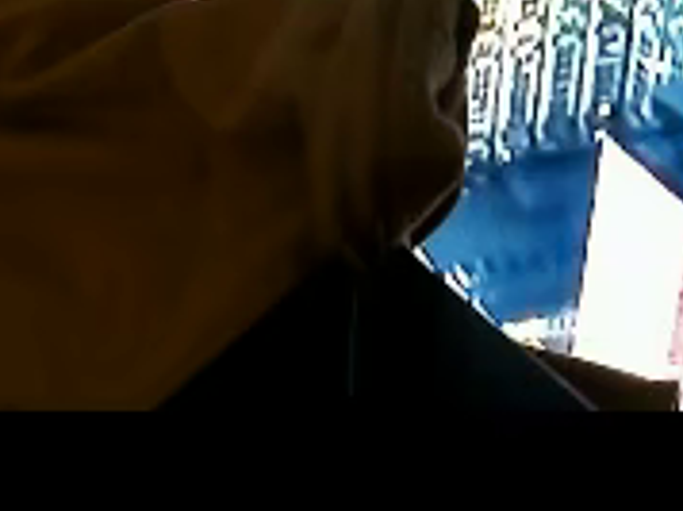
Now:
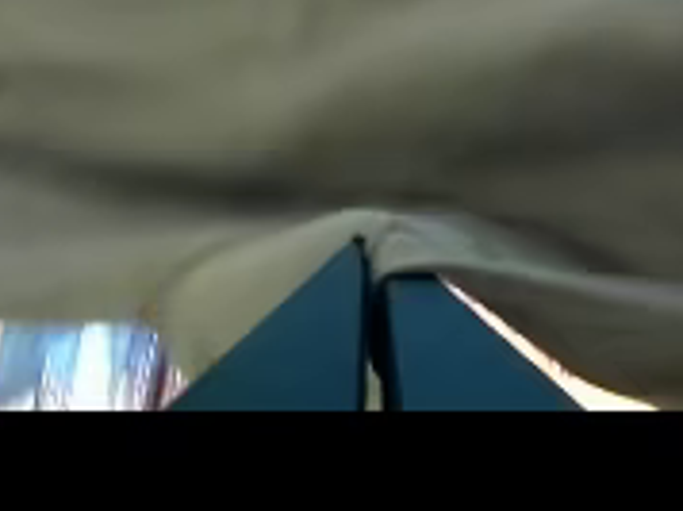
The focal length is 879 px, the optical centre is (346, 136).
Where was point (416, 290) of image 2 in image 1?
on the gripper
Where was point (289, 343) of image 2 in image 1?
on the gripper
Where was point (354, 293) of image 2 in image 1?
on the gripper
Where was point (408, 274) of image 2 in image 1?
on the gripper
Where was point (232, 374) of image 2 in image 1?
on the gripper
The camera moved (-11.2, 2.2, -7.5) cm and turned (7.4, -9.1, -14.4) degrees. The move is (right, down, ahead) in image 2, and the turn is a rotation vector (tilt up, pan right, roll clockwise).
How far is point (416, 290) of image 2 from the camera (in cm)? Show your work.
Same point in image 1: it moves with the camera, so can't triangulate
Estimated depth ≈ 13.8 cm
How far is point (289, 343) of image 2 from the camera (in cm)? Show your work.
Same point in image 1: it moves with the camera, so can't triangulate
Estimated depth ≈ 11.8 cm
